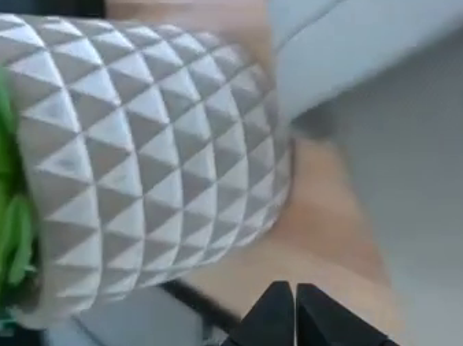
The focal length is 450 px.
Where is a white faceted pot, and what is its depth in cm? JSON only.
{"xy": [155, 151], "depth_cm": 17.2}
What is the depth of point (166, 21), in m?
0.262
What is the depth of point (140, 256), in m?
0.179
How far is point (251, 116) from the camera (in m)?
0.206
